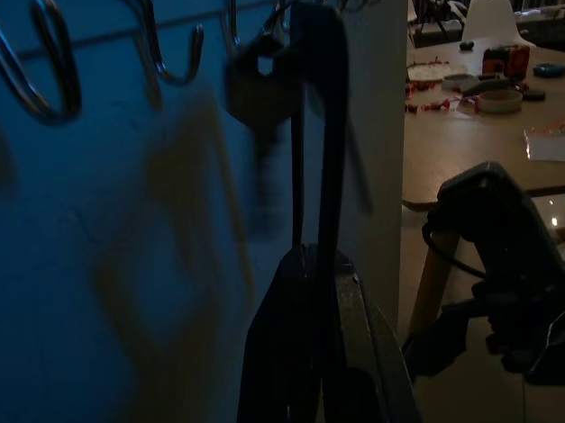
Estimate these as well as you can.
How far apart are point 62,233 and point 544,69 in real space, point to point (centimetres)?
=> ~109.0 cm
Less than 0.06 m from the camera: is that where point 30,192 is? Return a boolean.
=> false
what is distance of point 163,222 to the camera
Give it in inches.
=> ~4.8 in
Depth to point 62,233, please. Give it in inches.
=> ~3.6 in
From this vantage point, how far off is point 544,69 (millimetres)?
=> ~853 mm
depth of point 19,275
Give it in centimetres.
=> ~8.4 cm
